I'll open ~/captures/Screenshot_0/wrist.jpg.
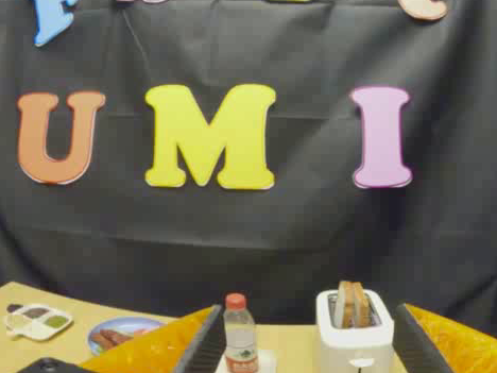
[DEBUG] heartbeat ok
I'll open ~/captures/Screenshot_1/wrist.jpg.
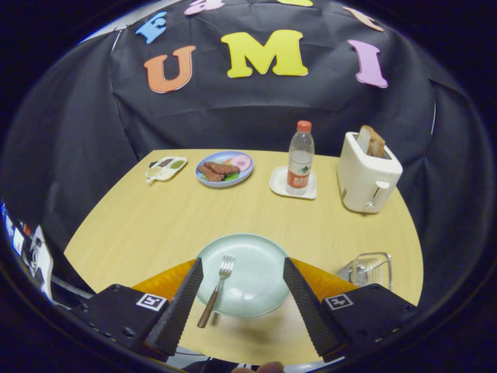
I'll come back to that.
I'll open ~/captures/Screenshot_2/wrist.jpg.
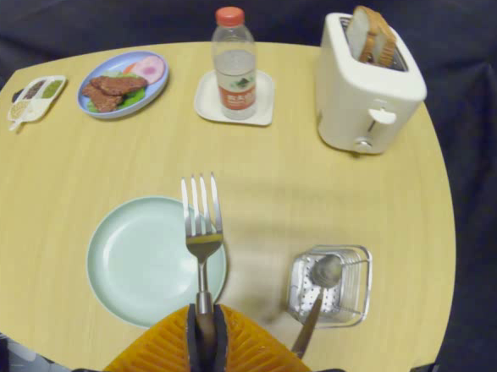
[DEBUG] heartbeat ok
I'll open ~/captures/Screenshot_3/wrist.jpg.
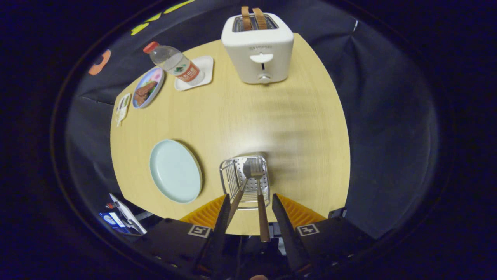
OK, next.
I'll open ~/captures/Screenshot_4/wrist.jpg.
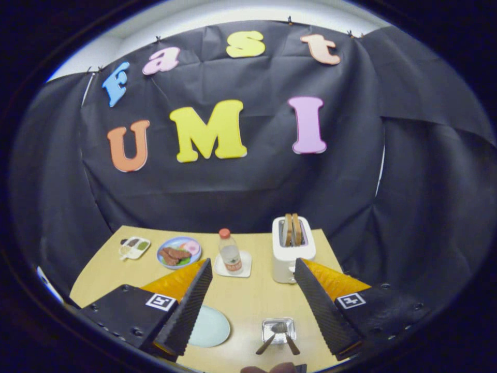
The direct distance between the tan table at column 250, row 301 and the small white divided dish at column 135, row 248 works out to 58.8 centimeters.
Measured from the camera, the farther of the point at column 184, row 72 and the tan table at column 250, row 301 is the point at column 184, row 72.
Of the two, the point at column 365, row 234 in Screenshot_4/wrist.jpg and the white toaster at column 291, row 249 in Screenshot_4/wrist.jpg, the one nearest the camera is the white toaster at column 291, row 249 in Screenshot_4/wrist.jpg.
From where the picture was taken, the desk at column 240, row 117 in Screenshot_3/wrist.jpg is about 29.6 centimeters away.
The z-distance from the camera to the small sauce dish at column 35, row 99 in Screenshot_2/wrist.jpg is 47.7 centimeters.
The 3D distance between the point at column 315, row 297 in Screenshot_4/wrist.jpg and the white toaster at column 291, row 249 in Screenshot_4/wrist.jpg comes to 36.1 centimeters.
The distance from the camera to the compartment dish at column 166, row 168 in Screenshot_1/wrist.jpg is 60.4 centimeters.
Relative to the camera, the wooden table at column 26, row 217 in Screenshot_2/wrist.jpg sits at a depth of 37.0 centimeters.
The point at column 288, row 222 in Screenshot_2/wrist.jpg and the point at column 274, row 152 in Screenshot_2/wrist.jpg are 13.3 centimeters apart.
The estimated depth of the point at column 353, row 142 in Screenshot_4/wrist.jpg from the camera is 66.1 centimeters.
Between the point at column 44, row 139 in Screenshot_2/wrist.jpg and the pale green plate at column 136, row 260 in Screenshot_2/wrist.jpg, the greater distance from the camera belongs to the point at column 44, row 139 in Screenshot_2/wrist.jpg.
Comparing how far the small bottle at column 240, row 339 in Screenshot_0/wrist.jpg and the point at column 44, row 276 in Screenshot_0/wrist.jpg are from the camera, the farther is the point at column 44, row 276 in Screenshot_0/wrist.jpg.
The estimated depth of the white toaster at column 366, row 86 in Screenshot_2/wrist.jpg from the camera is 28.8 centimeters.
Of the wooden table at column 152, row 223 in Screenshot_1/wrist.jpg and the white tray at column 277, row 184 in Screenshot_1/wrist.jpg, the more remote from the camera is the white tray.
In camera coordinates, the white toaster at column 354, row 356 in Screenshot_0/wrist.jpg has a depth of 44.2 centimeters.
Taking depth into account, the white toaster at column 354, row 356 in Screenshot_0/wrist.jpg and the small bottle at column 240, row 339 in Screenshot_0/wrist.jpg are 18.3 centimeters apart.
